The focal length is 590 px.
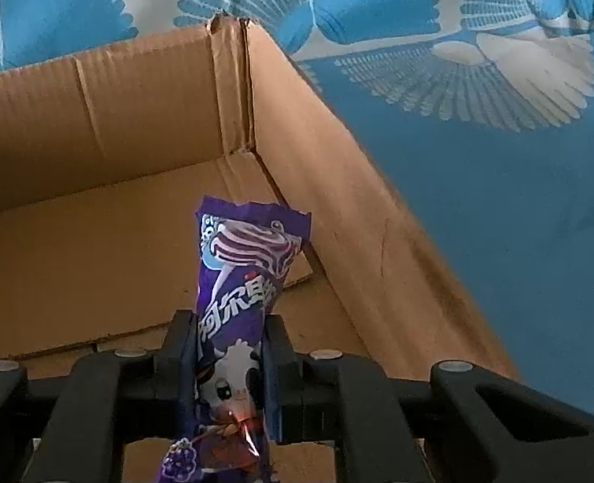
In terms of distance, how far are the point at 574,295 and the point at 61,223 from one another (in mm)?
343

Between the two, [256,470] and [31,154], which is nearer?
[256,470]

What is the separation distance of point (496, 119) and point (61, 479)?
1.583 feet

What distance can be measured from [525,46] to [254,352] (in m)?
0.531

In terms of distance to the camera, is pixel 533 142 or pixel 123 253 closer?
pixel 123 253

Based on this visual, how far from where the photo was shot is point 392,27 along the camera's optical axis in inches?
22.37

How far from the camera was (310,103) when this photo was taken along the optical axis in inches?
11.26

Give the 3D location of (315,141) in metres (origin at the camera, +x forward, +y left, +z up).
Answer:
(0.292, -0.010, 0.050)

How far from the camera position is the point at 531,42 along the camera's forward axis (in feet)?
1.811

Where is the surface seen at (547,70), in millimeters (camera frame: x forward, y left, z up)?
(519, -247, 160)

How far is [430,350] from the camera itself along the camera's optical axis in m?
0.224

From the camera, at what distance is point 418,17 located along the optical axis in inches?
22.29

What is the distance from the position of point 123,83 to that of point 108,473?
0.329 metres

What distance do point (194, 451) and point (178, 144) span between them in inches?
12.05

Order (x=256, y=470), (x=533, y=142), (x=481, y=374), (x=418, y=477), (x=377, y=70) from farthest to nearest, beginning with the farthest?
(x=377, y=70)
(x=533, y=142)
(x=256, y=470)
(x=481, y=374)
(x=418, y=477)

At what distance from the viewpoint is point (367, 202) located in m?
0.252

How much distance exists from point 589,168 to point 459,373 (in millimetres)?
407

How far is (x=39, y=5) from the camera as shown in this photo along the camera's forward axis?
470mm

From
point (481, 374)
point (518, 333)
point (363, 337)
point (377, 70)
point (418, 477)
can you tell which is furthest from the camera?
point (377, 70)

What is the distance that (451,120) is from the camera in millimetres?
478

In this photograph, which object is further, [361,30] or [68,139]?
[361,30]

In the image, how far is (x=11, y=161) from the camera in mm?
358

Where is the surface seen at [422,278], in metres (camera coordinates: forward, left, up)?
(0.219, -0.047, -0.014)
